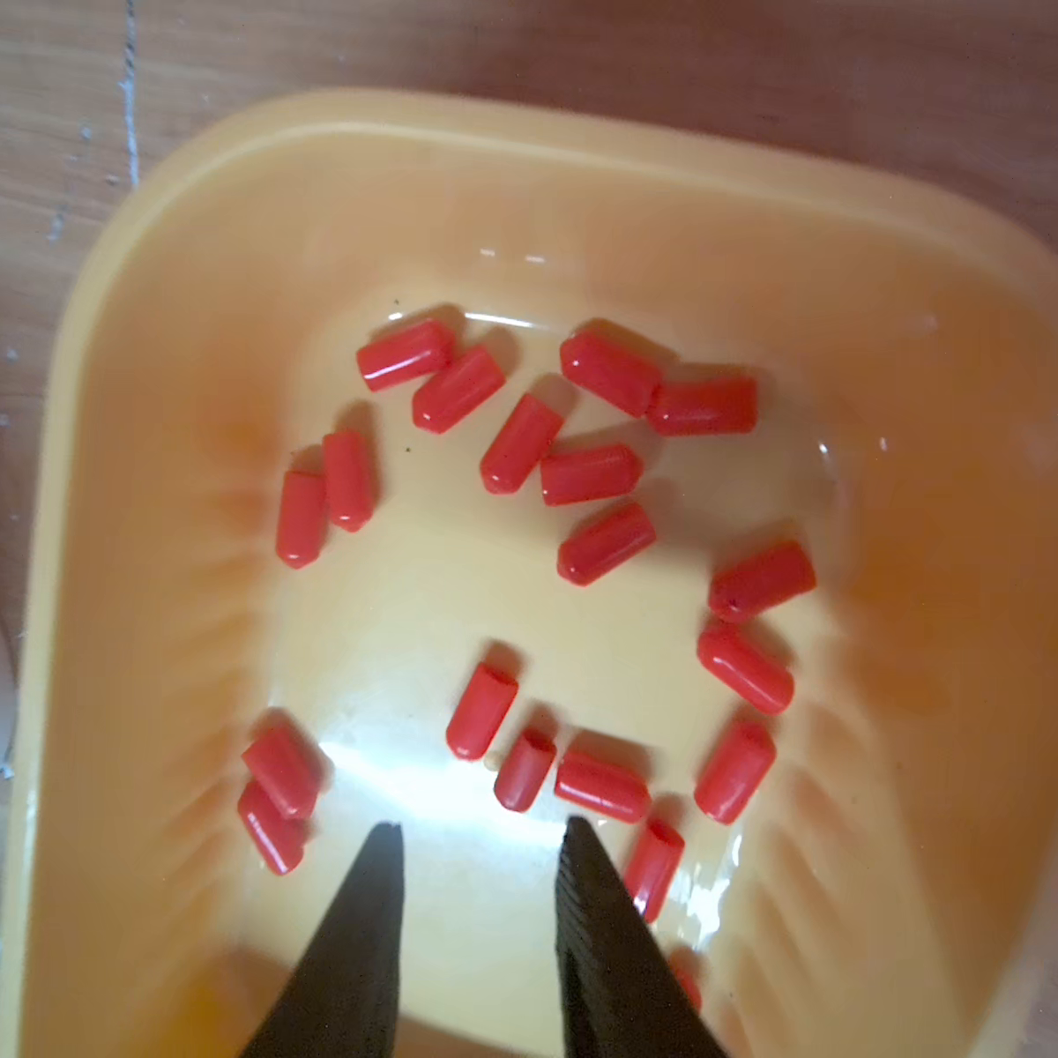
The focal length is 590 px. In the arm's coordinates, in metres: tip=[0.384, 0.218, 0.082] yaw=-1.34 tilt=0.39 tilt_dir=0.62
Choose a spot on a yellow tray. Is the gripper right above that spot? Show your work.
Yellow tray: at (113, 458)
Spot straight below the gripper: (524, 692)
Offset right in the image ~ -0.071 m
Offset up in the image ~ 0.059 m
Image right, in the arm's axes = (cos(yaw), sin(yaw)) = (cos(-1.34), sin(-1.34)) = (0.229, -0.973)
Image up, in the arm's axes = (-sin(yaw), cos(yaw)) = (0.973, 0.229)
Move = offset right * image right + offset up * image up = -0.071 * (0.229, -0.973) + 0.059 * (0.973, 0.229) = (0.041, 0.083) m
New position = tip + move = (0.384, 0.218) + (0.041, 0.083) = (0.425, 0.301) m
Distance to move = sqrt(0.041**2 + 0.083**2) = 0.093 m
Lined up (within 0.02 m)? 0.093 >= 0.02, so no
